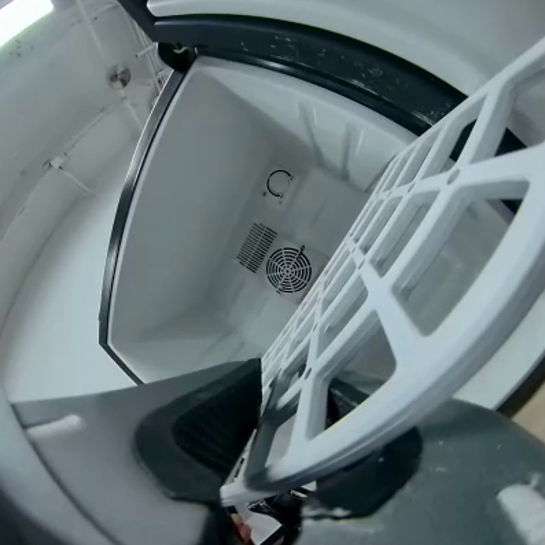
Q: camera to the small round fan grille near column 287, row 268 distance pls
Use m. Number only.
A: 0.351
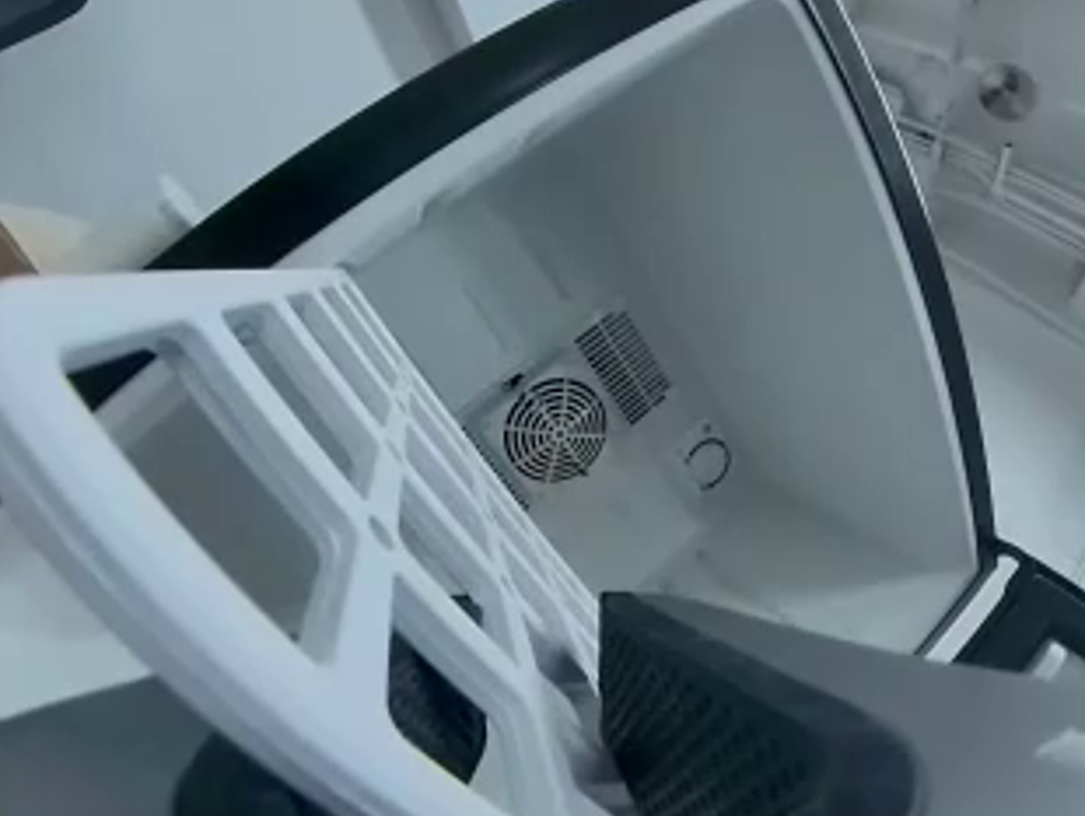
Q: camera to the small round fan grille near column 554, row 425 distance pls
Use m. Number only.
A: 0.377
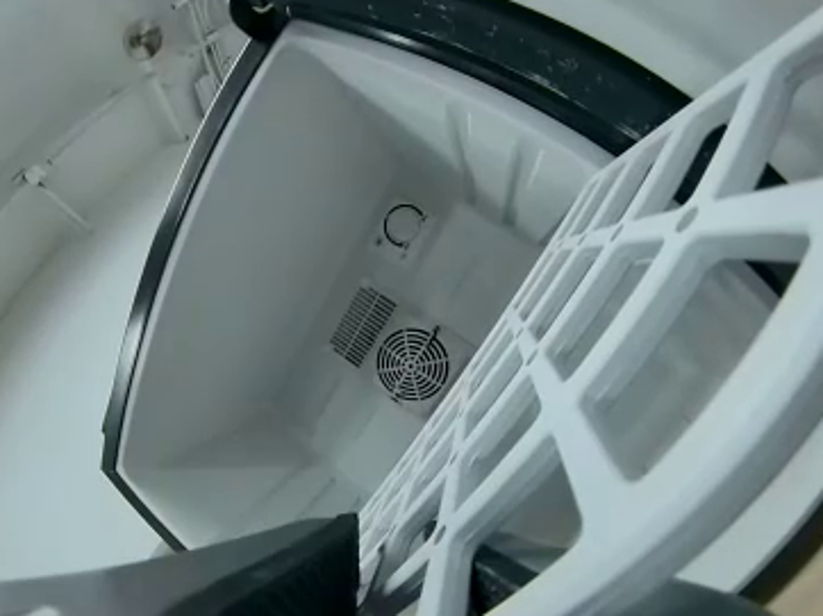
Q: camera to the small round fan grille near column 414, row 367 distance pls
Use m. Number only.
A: 0.361
